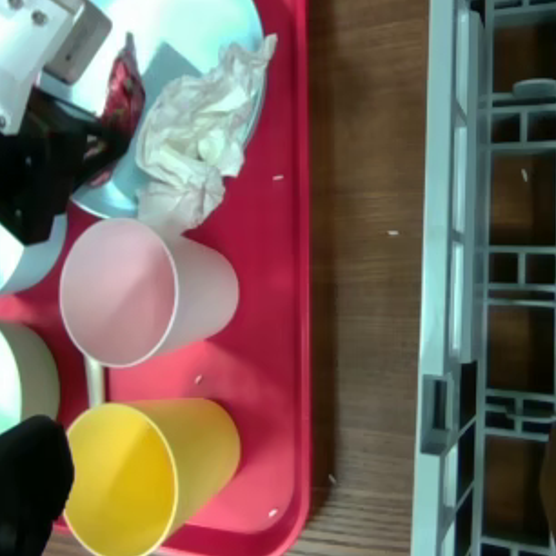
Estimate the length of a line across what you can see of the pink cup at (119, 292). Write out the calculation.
Physical span ≈ 9.3 cm
Edges: (63, 273), (222, 328)
Span in the image = √((222 - 63)² + (328 - 273)²) = 168 px
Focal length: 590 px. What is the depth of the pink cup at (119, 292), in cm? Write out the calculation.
Depth = focal length · physical span / span in the image = 590 · 9.3 / 168 = 32.7 cm
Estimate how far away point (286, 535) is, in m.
0.332
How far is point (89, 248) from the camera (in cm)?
31.8
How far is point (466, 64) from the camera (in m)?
0.249
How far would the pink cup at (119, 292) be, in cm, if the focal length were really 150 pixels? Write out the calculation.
Depth = focal length · physical span / span in the image = 150 · 9.3 / 168 = 8.3 cm
